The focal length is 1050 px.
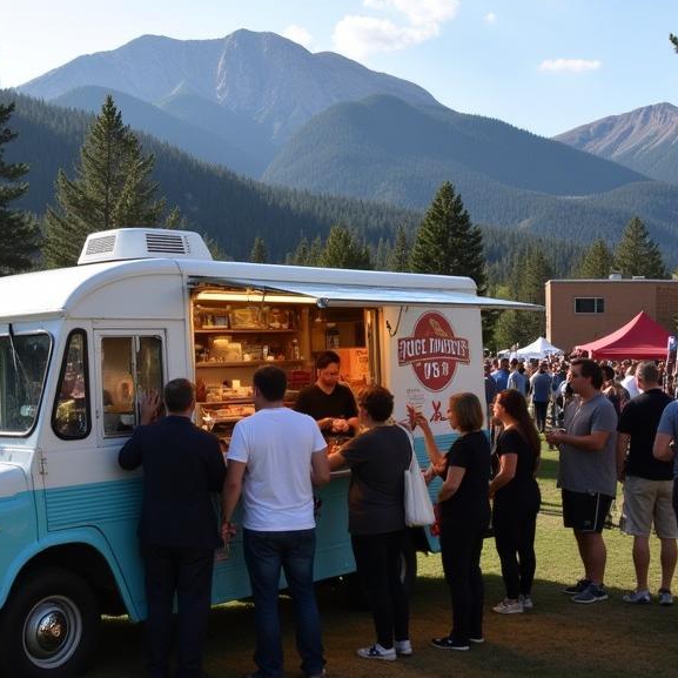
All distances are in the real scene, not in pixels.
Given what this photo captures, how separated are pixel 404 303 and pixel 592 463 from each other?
2.06 m

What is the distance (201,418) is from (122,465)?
213cm

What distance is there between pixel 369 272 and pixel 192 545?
3.37 meters

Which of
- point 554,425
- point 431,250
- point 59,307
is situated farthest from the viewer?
point 431,250

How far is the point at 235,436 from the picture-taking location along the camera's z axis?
7.09 m

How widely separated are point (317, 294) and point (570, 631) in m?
3.32

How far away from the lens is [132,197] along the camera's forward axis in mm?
50010

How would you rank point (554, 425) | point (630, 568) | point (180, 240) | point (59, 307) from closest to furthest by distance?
point (59, 307)
point (180, 240)
point (630, 568)
point (554, 425)

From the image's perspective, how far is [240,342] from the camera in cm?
1091

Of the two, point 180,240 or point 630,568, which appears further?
point 630,568

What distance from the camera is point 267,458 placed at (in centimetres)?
701

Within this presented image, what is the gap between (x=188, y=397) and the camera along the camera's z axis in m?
7.04

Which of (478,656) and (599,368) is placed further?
(599,368)

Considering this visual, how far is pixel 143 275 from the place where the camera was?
7.50 meters

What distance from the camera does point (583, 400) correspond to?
9250 millimetres

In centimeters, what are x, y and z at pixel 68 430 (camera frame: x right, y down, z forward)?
(-180, 61, 695)

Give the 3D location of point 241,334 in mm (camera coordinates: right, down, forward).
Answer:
(-1019, -50, 10927)

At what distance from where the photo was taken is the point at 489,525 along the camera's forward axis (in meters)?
8.28

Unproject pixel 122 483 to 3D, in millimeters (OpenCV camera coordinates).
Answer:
(-1487, 992, 7197)

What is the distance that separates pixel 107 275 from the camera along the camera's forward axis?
7.22m

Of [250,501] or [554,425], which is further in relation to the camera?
[554,425]

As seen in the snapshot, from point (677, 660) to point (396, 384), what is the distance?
124 inches

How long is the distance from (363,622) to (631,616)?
2.19 m
